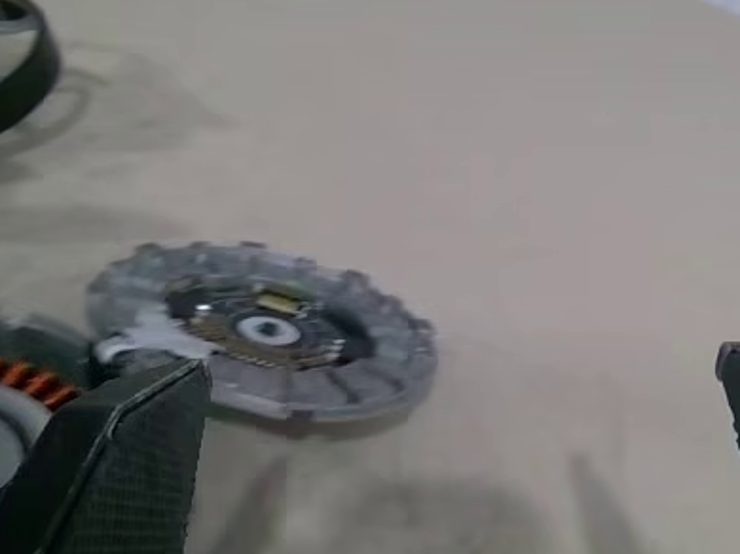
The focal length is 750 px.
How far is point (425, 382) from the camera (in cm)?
20.6
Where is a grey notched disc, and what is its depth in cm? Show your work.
Location: (300, 340)
Edges: (92, 282), (431, 379)
Apparent size = √((431 - 92)² + (379 - 282)²) = 353 px
Real size ≈ 9.6 cm
Depth = focal length · real size / apparent size = 750 · 9.6 / 353 = 20.4 cm
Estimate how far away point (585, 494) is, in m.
0.191
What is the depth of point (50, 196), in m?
0.257
